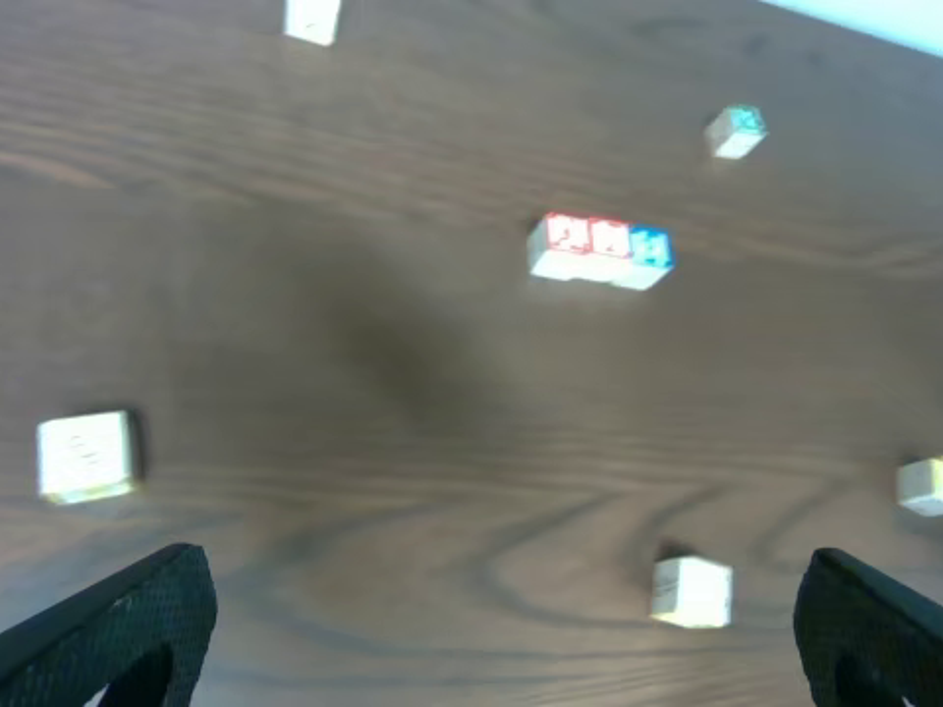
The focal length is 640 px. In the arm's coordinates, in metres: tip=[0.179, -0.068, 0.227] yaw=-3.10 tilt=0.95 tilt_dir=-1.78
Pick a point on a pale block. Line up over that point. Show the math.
Pale block: at (309, 28)
Spot straight below the gripper: (320, 635)
Gap right in the picture ≈ -0.060 m
Gap up in the picture ≈ 0.377 m
Picture right, in the arm's axes = (cos(yaw), sin(yaw)) = (cos(-3.10), sin(-3.10)) = (-0.999, -0.042)
Picture up, in the arm's axes = (-sin(yaw), cos(yaw)) = (0.042, -0.999)
Move = gap right × picture right + gap up × picture up = -0.060 × (-0.999, -0.042) + 0.377 × (0.042, -0.999) = (0.076, -0.374) m
Goal = tip + move = (0.179, -0.068) + (0.076, -0.374) = (0.255, -0.442) m
Length of the move = √(0.076² + (-0.374)²) = 0.382 m
Lined up before moving (within 0.02 m)? 0.382 ≥ 0.02, so no
